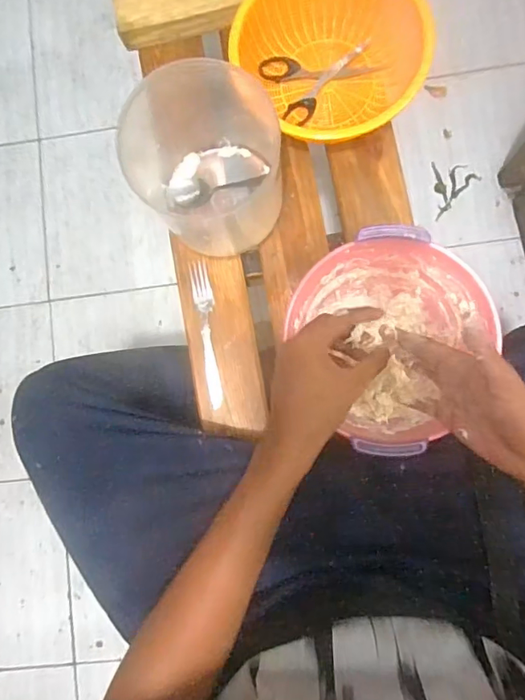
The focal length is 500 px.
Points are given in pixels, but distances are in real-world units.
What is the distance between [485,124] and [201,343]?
0.902 meters

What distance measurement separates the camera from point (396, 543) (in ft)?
1.526

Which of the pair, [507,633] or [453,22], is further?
[453,22]

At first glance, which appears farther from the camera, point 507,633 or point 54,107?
point 54,107

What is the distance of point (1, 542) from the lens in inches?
42.73

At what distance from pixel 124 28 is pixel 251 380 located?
18.35 inches

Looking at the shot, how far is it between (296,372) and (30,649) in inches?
40.30

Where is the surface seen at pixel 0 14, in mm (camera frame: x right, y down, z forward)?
(-657, -842, 1247)

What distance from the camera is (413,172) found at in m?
1.101

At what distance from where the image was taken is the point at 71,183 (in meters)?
1.153

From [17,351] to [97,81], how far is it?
67.6 cm

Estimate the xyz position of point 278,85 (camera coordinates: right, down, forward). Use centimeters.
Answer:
(1.9, -32.8, 61.7)

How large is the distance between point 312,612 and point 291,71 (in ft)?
1.972

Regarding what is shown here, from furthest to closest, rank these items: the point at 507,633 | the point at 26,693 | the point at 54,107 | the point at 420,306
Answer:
1. the point at 54,107
2. the point at 26,693
3. the point at 420,306
4. the point at 507,633

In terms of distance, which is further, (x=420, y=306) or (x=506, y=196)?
(x=506, y=196)

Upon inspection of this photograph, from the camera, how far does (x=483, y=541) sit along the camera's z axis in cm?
45.2

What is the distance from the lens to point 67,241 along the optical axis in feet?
3.797

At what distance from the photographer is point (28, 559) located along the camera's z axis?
1072 millimetres

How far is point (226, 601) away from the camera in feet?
1.301

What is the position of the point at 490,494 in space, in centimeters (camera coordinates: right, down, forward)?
(21.4, 13.6, 46.7)

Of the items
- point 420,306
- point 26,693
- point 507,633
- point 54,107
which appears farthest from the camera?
point 54,107

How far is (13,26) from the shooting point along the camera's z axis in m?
1.236

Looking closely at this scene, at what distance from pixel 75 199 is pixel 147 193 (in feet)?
2.390
